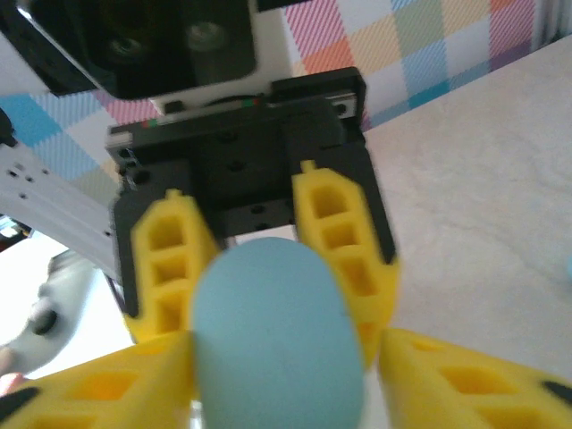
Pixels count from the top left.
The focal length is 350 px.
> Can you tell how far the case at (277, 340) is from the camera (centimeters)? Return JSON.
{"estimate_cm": 8.4}
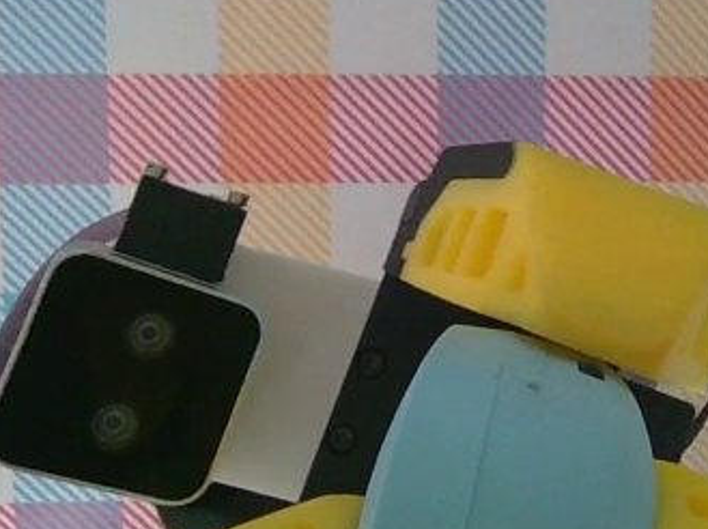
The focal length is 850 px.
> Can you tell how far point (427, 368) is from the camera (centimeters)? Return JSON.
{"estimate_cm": 8.6}
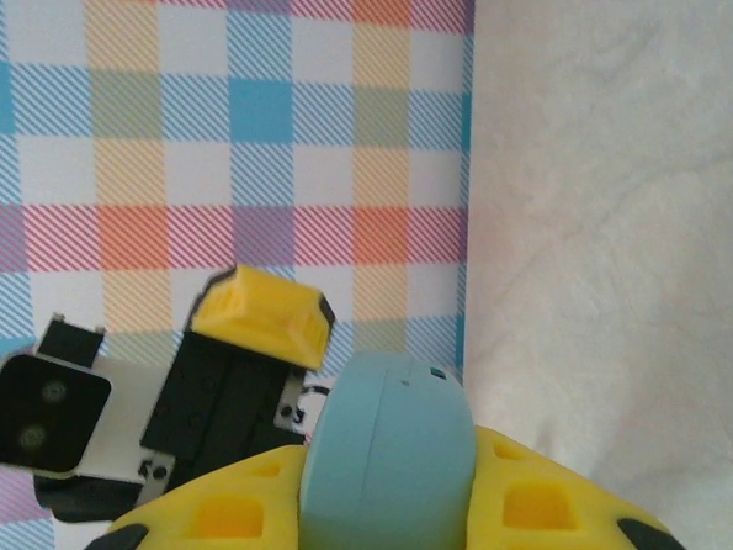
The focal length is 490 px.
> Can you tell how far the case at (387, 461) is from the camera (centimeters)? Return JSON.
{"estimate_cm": 7.0}
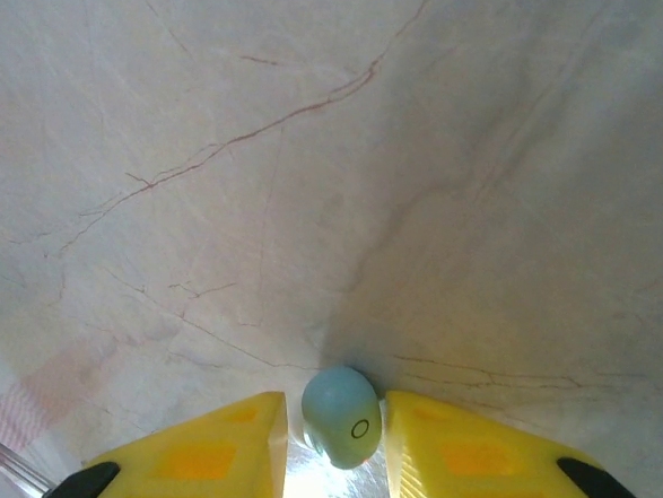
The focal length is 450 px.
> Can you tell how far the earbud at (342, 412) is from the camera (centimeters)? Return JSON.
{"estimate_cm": 8.4}
